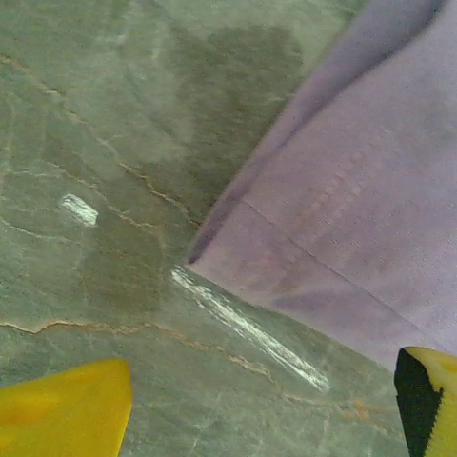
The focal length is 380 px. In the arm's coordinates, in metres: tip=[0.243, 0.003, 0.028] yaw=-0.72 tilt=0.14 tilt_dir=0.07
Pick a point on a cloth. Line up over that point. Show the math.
Cloth: at (393, 216)
Spot straight below the gripper: (255, 322)
Error right in the image: about 0.039 m
Error up in the image: about 0.031 m
Image right, in the arm's axes = (cos(yaw), sin(yaw)) = (cos(-0.72), sin(-0.72)) = (0.752, -0.659)
Image up, in the arm's axes = (-sin(yaw), cos(yaw)) = (0.659, 0.752)
Move = error right * image right + error up * image up = 0.039 * (0.752, -0.659) + 0.031 * (0.659, 0.752) = (0.050, -0.002) m
Target = tip + move = (0.243, 0.003) + (0.050, -0.002) = (0.293, 0.001) m
Length of the move = sqrt(0.050^2 + (-0.002)^2) = 0.050 m
Lined up already (within 0.02 m)? 0.050 >= 0.02, so no
